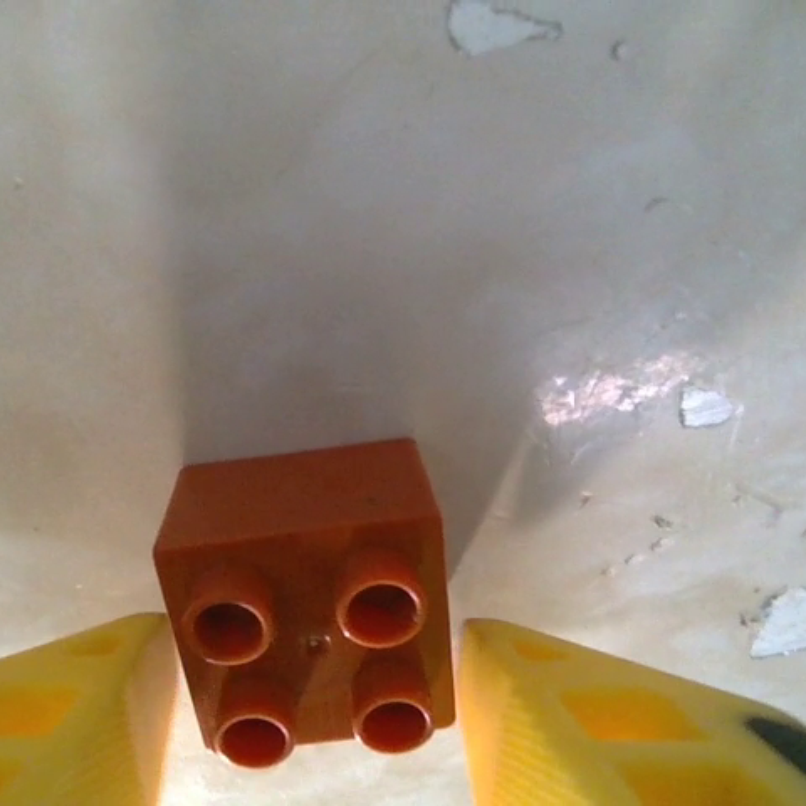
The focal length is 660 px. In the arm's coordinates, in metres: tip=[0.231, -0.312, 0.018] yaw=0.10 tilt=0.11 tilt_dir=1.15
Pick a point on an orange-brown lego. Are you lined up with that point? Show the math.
Orange-brown lego: at (301, 561)
Where the gripper would land: (316, 649)
Offset right in the picture: about -0.003 m
Offset up in the picture: about 0.022 m
Picture right, in the arm's axes = (cos(yaw), sin(yaw)) = (cos(0.10), sin(0.10)) = (0.995, 0.100)
Picture up, in the arm's axes = (-sin(yaw), cos(yaw)) = (-0.100, 0.995)
Move = offset right * picture right + offset up * picture up = -0.003 * (0.995, 0.100) + 0.022 * (-0.100, 0.995) = (-0.005, 0.022) m
Target = tip + move = (0.231, -0.312) + (-0.005, 0.022) = (0.226, -0.290) m
Distance to move = sqrt((-0.005)^2 + 0.022^2) = 0.023 m
Lined up (within 0.02 m)? 0.023 >= 0.02, so no
